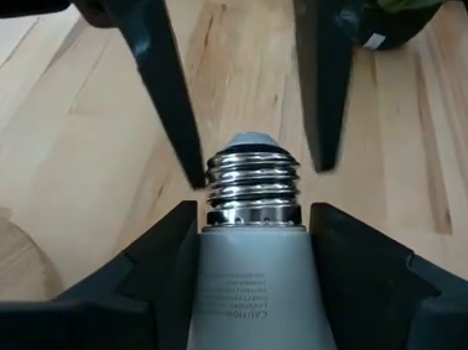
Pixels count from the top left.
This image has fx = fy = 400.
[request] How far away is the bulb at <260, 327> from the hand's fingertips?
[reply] 3.5 centimetres
